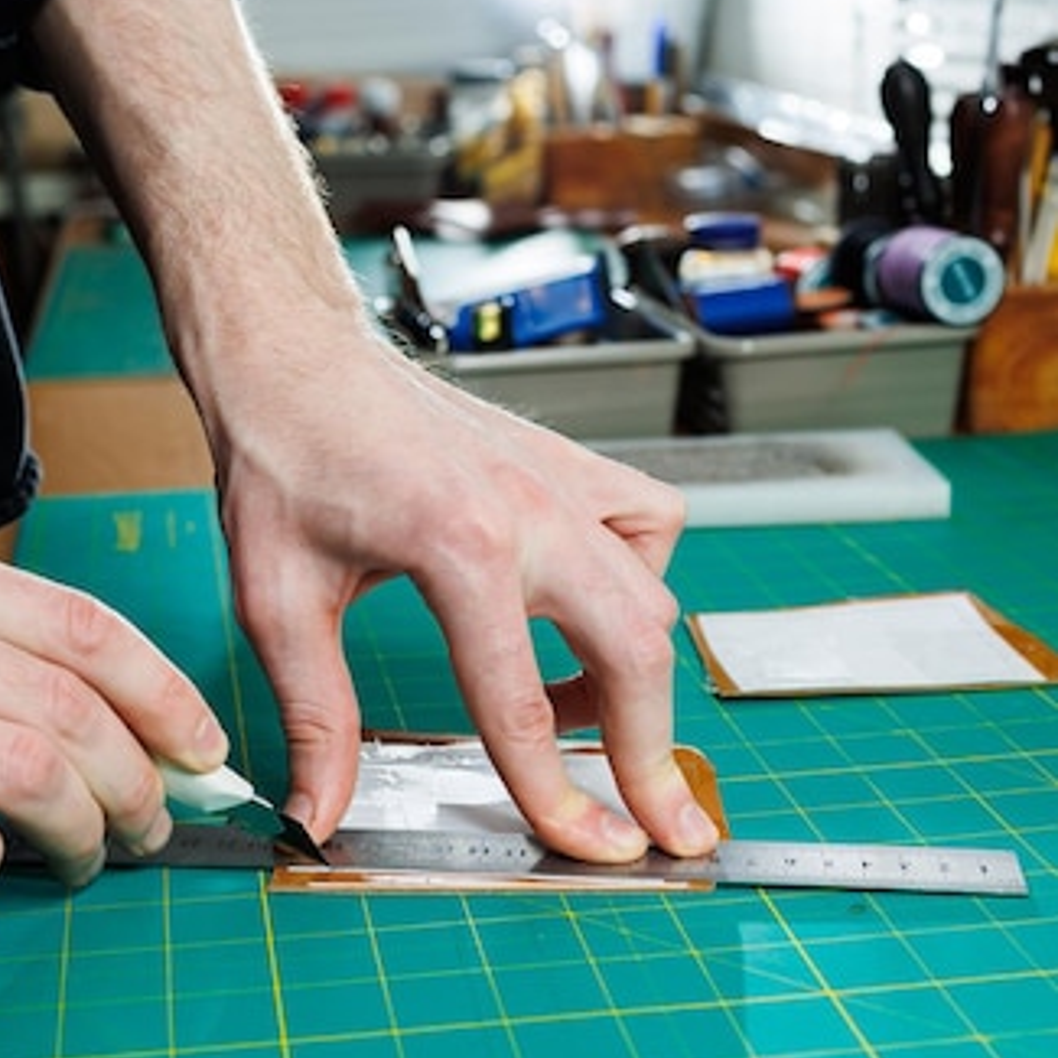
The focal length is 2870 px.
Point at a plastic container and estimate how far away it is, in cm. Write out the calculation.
Position in the image: (828, 379)
Opposite edges: (682, 389), (961, 372)
Size in the image = √((961 - 682)² + (389 - 372)²) = 280 px
Physical size ≈ 10.9 cm
Depth = focal length × physical size / size in the image = 2870 × 10.9 / 280 = 111.7 cm
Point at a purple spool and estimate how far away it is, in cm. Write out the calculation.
Position in the image: (935, 275)
Opposite edges: (867, 265), (1004, 284)
Size in the image = √((1004 - 867)² + (284 - 265)²) = 138 px
Physical size ≈ 5.3 cm
Depth = focal length × physical size / size in the image = 2870 × 5.3 / 138 = 110.2 cm
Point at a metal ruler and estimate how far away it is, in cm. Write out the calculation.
Position in the image: (594, 877)
Opposite edges: (157, 857), (1023, 877)
Size in the image = √((1023 - 157)² + (877 - 857)²) = 866 px
Physical size ≈ 22.9 cm
Depth = focal length × physical size / size in the image = 2870 × 22.9 / 866 = 75.9 cm
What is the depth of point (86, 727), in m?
0.722
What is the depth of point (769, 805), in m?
0.795
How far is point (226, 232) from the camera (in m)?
0.805
